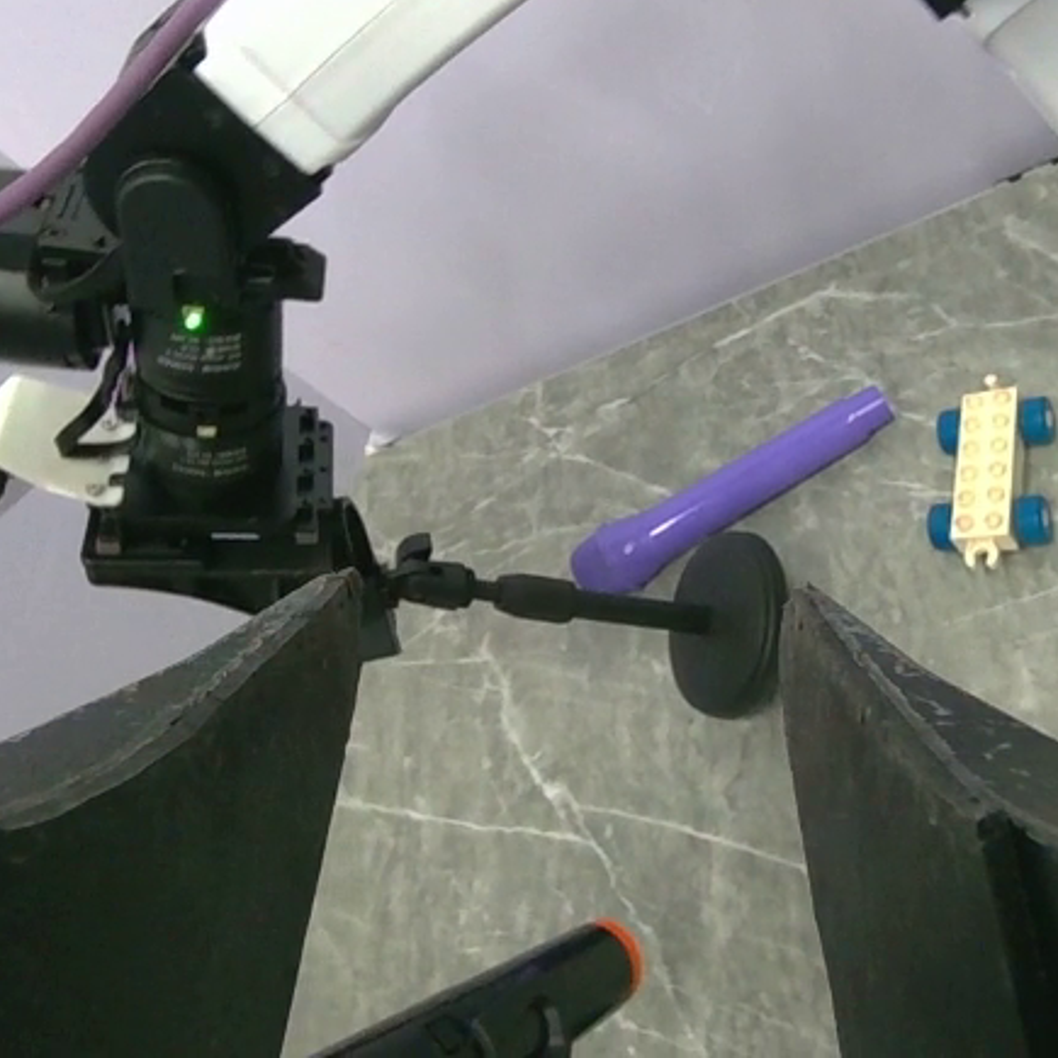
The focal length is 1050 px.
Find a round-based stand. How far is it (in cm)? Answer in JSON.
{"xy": [733, 582], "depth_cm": 63.9}
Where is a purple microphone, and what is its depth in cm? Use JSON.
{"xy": [626, 553], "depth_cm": 69.7}
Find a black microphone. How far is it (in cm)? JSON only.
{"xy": [541, 998], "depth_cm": 32.4}
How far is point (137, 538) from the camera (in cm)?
43.8
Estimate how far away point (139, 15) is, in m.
0.696
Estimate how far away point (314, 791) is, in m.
0.127
